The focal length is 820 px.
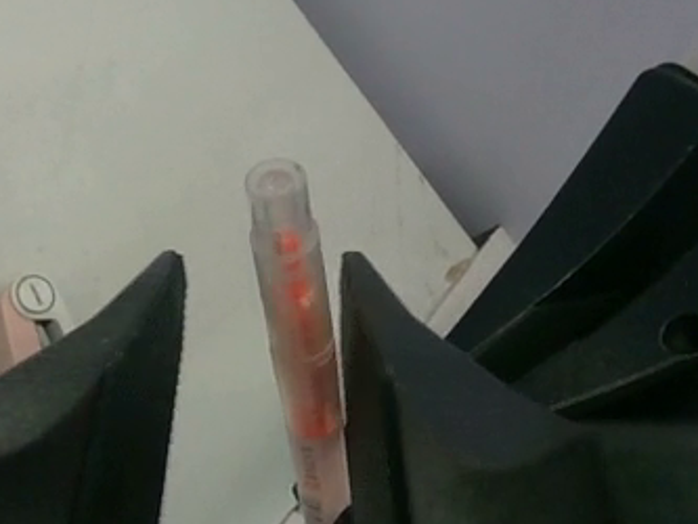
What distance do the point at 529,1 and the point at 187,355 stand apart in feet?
1.400

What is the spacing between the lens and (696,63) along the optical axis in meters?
0.199

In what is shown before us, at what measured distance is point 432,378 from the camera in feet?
0.282

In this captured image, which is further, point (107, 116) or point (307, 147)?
point (307, 147)

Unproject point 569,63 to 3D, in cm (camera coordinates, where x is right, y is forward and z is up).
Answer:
(19.0, 70.5, 17.2)

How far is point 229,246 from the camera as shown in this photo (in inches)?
21.89

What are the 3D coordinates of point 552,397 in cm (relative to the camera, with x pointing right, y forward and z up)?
(3.9, 16.6, -2.6)

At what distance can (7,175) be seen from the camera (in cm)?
45.6

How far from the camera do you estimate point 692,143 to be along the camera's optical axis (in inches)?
6.94

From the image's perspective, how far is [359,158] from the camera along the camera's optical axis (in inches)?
27.87

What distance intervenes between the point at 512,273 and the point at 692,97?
5.5cm

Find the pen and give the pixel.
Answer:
(294, 336)

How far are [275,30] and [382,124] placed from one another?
0.133m

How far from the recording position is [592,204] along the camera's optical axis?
184mm

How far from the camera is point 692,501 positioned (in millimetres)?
36

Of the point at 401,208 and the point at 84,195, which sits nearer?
the point at 84,195

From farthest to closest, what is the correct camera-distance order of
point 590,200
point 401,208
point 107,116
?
point 401,208 > point 107,116 > point 590,200

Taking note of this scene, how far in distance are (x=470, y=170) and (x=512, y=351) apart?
0.627m
